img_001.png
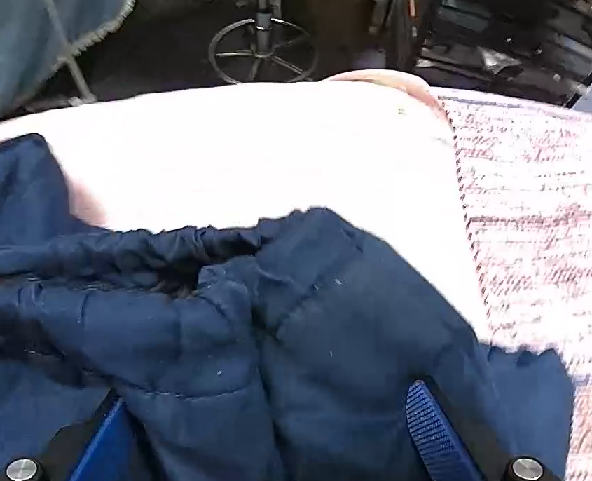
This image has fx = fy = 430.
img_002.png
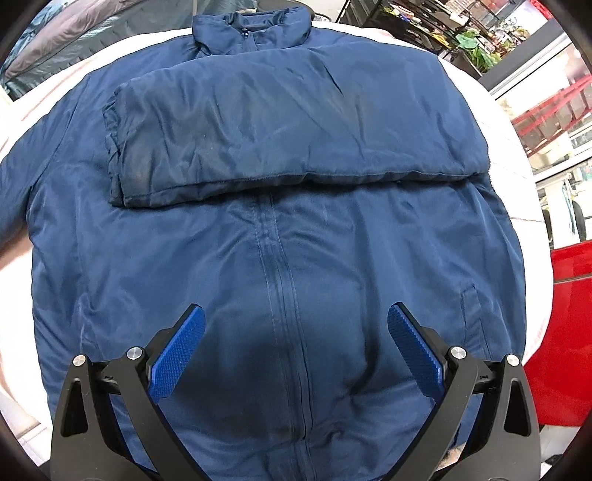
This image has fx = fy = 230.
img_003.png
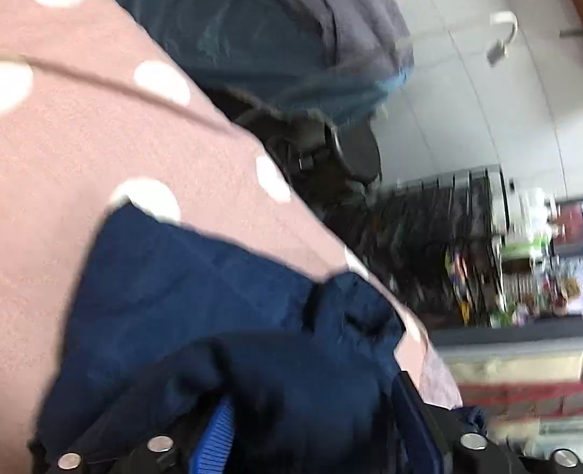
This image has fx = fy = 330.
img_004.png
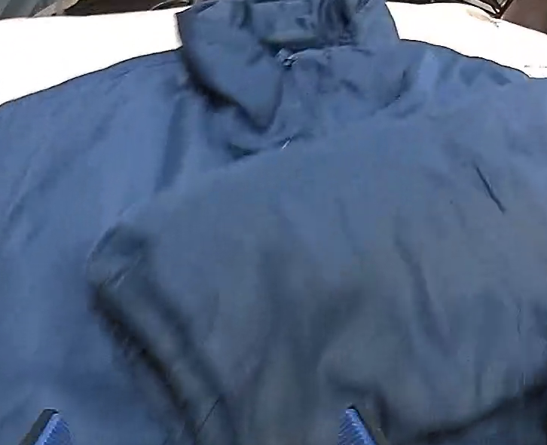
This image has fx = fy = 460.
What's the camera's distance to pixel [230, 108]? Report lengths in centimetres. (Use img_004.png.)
The estimated depth of pixel [230, 108] from the camera is 28.0cm.
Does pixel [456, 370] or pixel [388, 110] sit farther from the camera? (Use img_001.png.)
Given pixel [456, 370] and pixel [388, 110], the farther one from the lens is pixel [388, 110].
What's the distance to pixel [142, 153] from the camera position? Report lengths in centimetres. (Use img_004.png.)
From the lens, pixel [142, 153] is about 25.7cm away.
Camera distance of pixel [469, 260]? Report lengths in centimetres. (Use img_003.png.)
Pixel [469, 260] has a depth from the camera of 93.2cm.
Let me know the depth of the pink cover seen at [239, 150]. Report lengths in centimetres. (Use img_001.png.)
Measured from the camera, the pink cover seen at [239, 150] is 21.8cm away.
